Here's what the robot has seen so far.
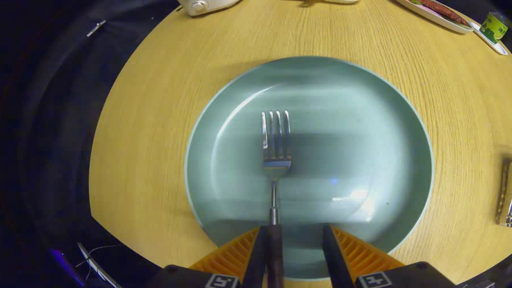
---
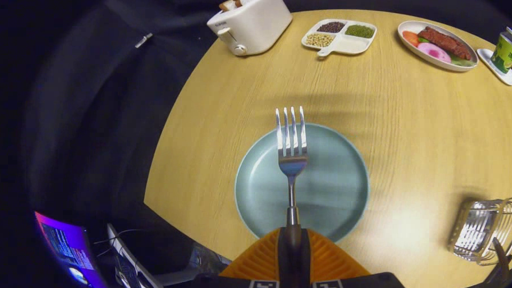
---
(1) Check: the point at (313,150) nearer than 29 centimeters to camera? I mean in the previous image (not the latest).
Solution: yes
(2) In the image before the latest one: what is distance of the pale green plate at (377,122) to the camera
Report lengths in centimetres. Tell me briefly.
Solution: 13.6 centimeters.
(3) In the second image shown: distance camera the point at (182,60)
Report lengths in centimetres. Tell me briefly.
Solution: I'd estimate 87.6 centimeters.
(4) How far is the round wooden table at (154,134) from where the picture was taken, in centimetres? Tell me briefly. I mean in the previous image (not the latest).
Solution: It's 22.7 centimeters away.
